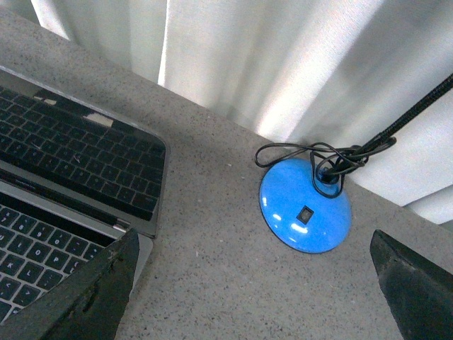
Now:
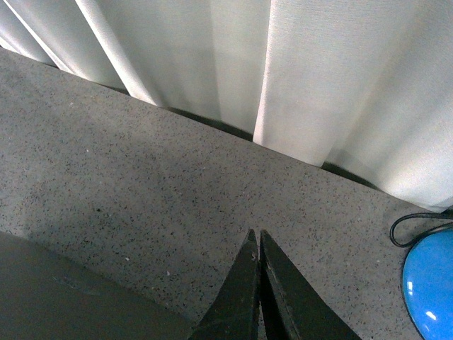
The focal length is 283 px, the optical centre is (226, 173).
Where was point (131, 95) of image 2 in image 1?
[41, 25]
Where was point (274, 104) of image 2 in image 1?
[173, 41]
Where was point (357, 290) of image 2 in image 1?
[227, 194]
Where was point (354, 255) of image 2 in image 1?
[228, 171]
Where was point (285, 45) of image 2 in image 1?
out of view
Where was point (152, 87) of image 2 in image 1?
[66, 19]
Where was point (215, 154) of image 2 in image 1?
[122, 87]
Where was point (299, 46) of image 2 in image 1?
out of view
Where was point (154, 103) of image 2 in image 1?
[66, 37]
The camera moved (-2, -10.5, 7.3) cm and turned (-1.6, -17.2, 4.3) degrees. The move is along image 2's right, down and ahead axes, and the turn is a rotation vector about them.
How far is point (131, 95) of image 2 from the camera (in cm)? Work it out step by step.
Match in image 1: (41, 25)
Lens distortion: small
Without the rotation = (41, 25) rotated by (1.6, 17.2, -4.3) degrees = (134, 45)
Parallax in y = 45 − 95 = -50 px
Pixels from centre = 45 − 173 = -128 px
Depth = (focal length × move down − pixels from centre × move ahead) ÷ parallax = (283 × (-10.5) − (-128) × 7.3) ÷ (-50) = (-2971.5 − (-934.4)) ÷ (-50) = -2037.1 ÷ (-50) = 40.7 cm
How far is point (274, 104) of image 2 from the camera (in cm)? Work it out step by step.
Match in image 1: (173, 41)
Lens distortion: small
Without the rotation = (173, 41) rotated by (1.6, 17.2, -4.3) degrees = (248, 35)
Parallax in y = 35 − 104 = -69 px
Pixels from centre = 35 − 173 = -138 px
Depth = (focal length × move down − pixels from centre × move ahead) ÷ parallax = (283 × (-10.5) − (-138) × 7.3) ÷ (-69) = (-2971.5 − (-1007.4)) ÷ (-69) = -1964.1 ÷ (-69) = 28.5 cm
